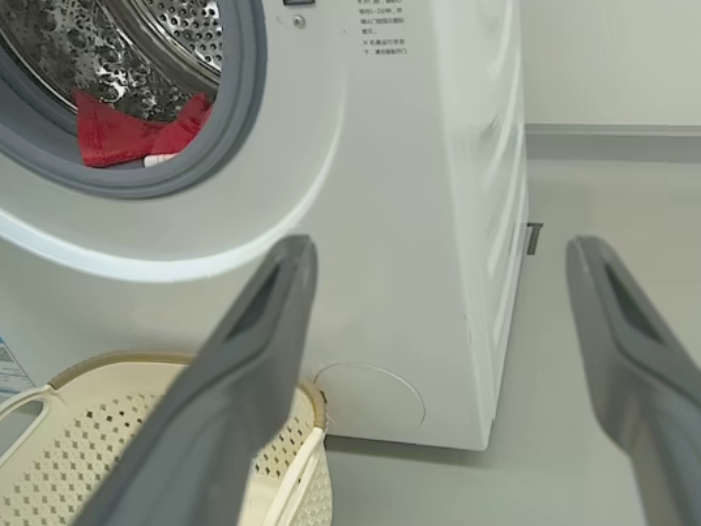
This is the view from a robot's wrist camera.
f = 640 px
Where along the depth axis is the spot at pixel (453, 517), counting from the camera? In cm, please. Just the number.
55.1

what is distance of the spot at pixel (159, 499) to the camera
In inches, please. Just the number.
2.6

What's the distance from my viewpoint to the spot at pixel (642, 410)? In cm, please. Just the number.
7.5

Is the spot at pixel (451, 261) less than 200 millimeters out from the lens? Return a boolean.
False

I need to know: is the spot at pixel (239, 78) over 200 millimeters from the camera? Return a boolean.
True

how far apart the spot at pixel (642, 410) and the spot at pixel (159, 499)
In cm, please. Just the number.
5.3

